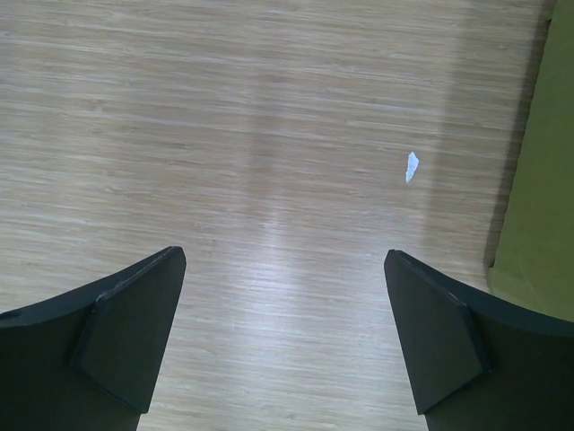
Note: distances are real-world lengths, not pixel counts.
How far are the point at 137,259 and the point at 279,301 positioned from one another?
148mm

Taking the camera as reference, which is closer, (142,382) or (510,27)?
(142,382)

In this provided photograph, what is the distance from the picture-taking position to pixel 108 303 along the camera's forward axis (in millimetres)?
89

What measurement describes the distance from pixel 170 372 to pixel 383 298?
0.747ft

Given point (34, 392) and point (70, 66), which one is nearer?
point (34, 392)

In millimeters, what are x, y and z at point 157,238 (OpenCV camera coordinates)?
(-131, 23, 349)

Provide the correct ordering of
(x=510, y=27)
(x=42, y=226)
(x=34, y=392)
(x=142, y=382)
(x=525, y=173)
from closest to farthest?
1. (x=34, y=392)
2. (x=142, y=382)
3. (x=525, y=173)
4. (x=510, y=27)
5. (x=42, y=226)

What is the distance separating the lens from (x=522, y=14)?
1.074ft

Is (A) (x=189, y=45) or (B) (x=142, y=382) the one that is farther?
(A) (x=189, y=45)

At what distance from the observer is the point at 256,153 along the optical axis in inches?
13.46

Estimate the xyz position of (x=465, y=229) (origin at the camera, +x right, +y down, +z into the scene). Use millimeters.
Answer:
(172, 14, 339)

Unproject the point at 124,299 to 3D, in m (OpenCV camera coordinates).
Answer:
(-0.046, 0.024, 0.098)

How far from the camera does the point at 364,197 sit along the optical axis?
0.341 meters

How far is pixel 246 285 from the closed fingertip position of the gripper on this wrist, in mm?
210

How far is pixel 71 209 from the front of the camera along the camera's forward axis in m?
0.350

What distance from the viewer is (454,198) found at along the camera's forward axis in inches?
13.32

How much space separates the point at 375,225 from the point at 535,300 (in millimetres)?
141

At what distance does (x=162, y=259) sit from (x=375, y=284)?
0.260m

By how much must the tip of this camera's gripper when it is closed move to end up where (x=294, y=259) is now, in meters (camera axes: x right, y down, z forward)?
(0.009, 0.026, 0.197)

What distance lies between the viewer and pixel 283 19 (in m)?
0.334

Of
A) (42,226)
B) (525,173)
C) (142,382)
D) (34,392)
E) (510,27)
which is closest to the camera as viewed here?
(34,392)

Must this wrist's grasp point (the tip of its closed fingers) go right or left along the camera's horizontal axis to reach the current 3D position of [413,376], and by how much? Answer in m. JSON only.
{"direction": "right", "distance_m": 0.045}

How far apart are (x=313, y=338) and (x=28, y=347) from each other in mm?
312

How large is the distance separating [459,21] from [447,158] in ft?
0.426

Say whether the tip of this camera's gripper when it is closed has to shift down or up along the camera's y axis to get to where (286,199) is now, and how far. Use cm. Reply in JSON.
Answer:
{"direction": "up", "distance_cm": 3.3}

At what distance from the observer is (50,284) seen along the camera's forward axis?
355 mm

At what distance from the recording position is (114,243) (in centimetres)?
35.1
